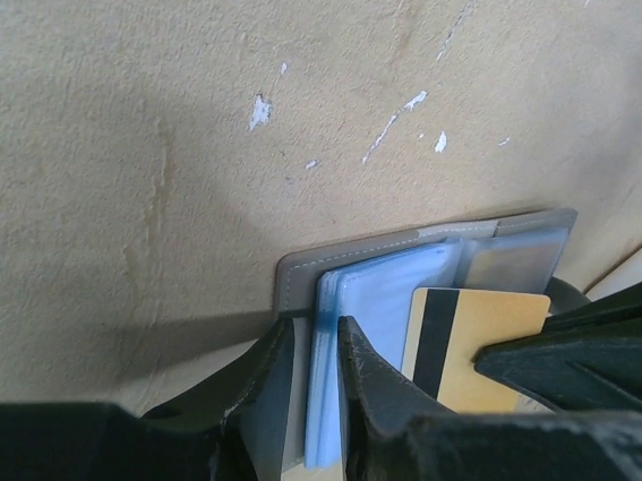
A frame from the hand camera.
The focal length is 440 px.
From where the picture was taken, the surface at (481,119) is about 16 centimetres away.
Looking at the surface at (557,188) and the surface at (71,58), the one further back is the surface at (557,188).
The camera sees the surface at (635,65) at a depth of 20 centimetres.
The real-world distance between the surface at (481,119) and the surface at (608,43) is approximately 8 centimetres.
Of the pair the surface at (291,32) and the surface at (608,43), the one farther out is the surface at (608,43).
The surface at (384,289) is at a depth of 16 centimetres.
